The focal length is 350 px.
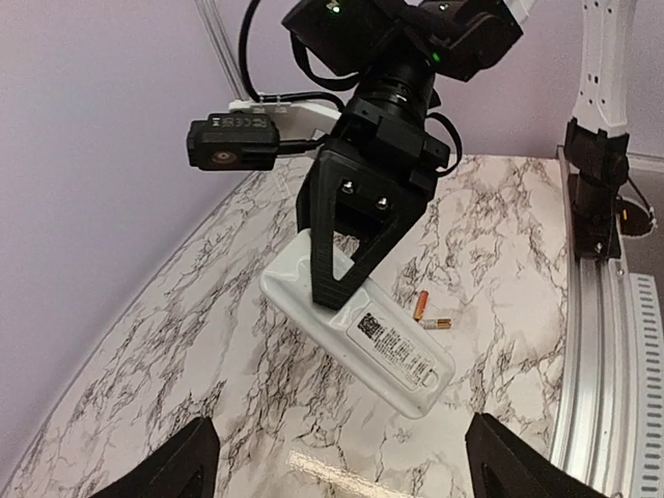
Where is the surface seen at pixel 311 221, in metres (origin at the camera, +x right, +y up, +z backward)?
(-0.014, 0.018, -0.179)

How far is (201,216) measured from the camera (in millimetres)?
780

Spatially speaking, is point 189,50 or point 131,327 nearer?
point 131,327

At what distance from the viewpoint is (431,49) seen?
8.48 inches

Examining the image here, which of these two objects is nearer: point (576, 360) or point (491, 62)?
point (491, 62)

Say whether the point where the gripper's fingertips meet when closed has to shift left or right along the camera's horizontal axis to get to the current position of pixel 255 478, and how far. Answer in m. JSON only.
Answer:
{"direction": "left", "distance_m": 0.088}

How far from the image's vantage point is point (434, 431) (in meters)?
0.305

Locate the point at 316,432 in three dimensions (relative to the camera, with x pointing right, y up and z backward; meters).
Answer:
(-0.023, -0.186, -0.339)

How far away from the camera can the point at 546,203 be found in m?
0.483

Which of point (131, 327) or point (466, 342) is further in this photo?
point (131, 327)

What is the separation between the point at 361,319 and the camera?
186 mm

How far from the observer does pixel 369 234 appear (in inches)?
8.63

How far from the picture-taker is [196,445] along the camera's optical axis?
8.0 centimetres

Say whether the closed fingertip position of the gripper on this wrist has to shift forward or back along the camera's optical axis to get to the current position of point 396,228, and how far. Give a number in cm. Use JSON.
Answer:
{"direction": "forward", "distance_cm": 9.4}

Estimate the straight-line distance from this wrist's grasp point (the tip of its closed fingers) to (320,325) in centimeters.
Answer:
9.1

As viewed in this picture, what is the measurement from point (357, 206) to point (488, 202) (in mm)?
400

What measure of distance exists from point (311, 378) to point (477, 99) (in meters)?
0.582

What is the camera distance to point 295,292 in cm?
18.0

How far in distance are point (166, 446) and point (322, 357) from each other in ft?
1.132

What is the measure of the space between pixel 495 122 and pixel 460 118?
0.074m

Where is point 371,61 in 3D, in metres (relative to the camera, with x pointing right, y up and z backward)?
(0.023, 0.131, -0.211)

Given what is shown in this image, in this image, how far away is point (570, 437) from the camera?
0.823 feet

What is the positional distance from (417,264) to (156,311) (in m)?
0.453

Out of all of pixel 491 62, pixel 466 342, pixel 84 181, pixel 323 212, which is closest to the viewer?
pixel 323 212

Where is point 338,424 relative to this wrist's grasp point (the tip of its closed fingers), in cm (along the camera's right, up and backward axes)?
(-0.1, -12.3, -24.5)

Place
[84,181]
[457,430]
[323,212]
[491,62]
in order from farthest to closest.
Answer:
[84,181], [457,430], [491,62], [323,212]

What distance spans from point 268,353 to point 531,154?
61.9cm
